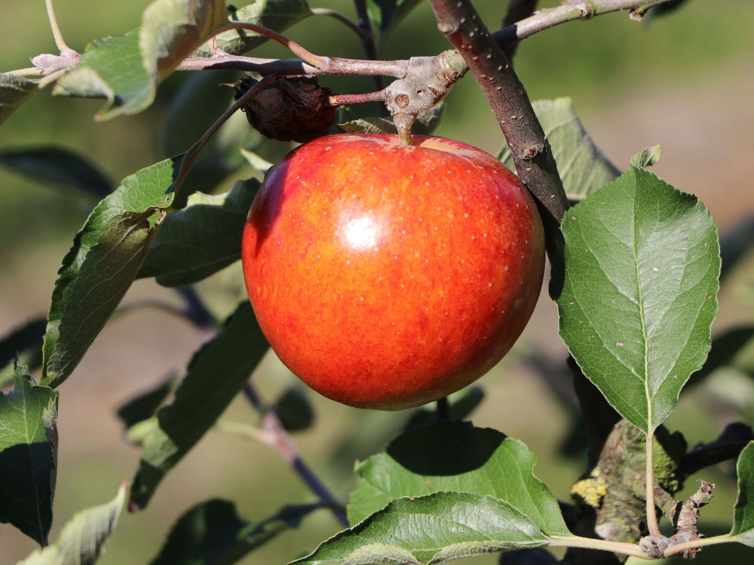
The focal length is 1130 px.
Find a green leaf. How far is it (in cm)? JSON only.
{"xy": [639, 292], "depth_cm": 29.1}
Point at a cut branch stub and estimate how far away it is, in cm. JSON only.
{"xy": [420, 90], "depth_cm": 28.0}
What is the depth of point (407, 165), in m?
0.277
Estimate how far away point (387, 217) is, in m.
0.269
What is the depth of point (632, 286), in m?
0.292
